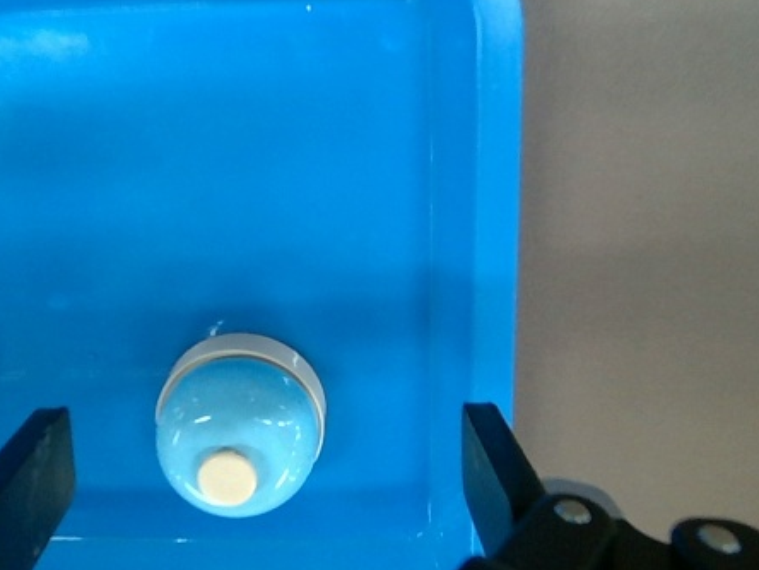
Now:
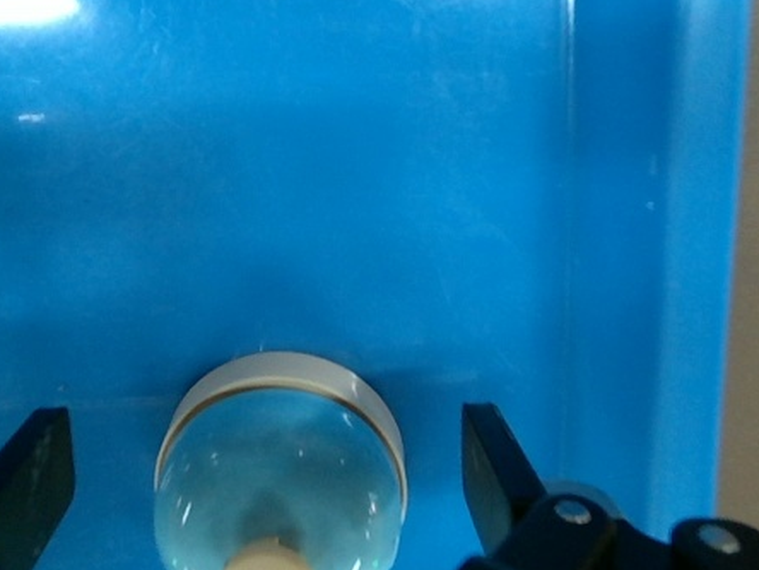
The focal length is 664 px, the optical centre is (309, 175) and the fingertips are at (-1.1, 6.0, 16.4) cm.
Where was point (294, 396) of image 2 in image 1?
[249, 363]
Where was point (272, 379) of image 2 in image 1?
[236, 351]
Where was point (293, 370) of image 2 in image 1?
[250, 345]
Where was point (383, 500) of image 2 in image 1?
[306, 434]
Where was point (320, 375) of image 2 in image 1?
[268, 349]
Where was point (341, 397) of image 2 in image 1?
[281, 365]
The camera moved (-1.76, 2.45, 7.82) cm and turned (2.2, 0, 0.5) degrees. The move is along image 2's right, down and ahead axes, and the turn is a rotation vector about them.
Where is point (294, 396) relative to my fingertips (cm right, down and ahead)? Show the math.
Match in image 1: (249, 363)
Lens distortion: small
Corrected for the turn = (249, 363) rotated by (-2.2, 0, -0.5) degrees = (250, 391)
Parallax in x = 250 - 294 = -44 px
Pixels from centre = 250 - 309 = -59 px
Depth = (focal length × move right - pixels from centre × move ahead) / parallax = (664 × (-1.76) - (-59) × 7.82) / (-44) = (-1168.64 - (-461.38)) / (-44) = -707.26 / (-44) = 16.1 cm
Right of the camera = (x - centre x) × depth / focal length = (294 - 309) × 16.1 / 664 = -0.4 cm
Down from the camera = (y - centre y) × depth / focal length = (396 - 175) × 16.1 / 664 = 5.4 cm
From the fingertips = (right, down, depth) - fingertips = (-0.4, 5.4, 16.1) - (-1.1, 6.0, 16.4) = (0.7, -0.6, -0.3) cm
Would closing now pinch that exact spot? yes
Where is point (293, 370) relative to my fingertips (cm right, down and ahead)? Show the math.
Match in image 1: (250, 345)
Lens distortion: small
Corrected for the turn = (250, 345) rotated by (-2.2, 0, -0.5) degrees = (251, 373)
Parallax in x = 251 - 293 = -42 px
Pixels from centre = 251 - 309 = -58 px
Depth = (focal length × move right - pixels from centre × move ahead) / parallax = (664 × (-1.76) - (-58) × 7.82) / (-42) = (-1168.64 - (-453.56)) / (-42) = -715.08 / (-42) = 17.0 cm
Right of the camera = (x - centre x) × depth / focal length = (293 - 309) × 17.0 / 664 = -0.4 cm
Down from the camera = (y - centre y) × depth / focal length = (370 - 175) × 17.0 / 664 = 5.0 cm
From the fingertips = (right, down, depth) - fingertips = (-0.4, 5.0, 17.0) - (-1.1, 6.0, 16.4) = (0.7, -1.0, 0.6) cm
Would closing now pinch that exact spot? maybe
